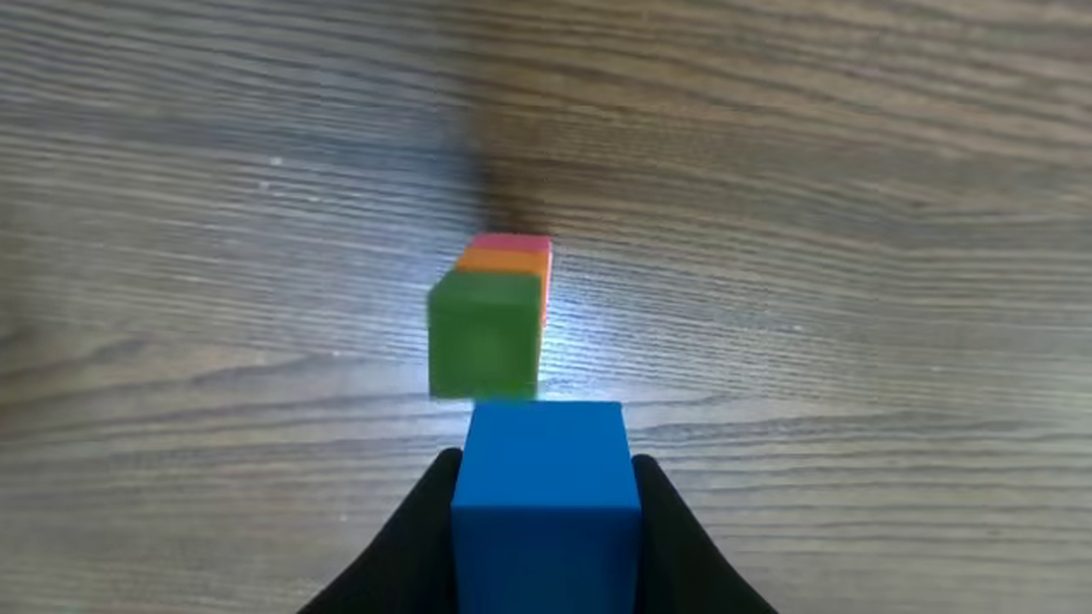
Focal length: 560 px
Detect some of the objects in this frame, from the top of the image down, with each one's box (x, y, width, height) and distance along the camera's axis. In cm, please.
- pink block: [471, 234, 80, 18]; 19.1 cm
- orange block: [456, 246, 95, 76]; 15.7 cm
- green block: [428, 271, 113, 128]; 13.1 cm

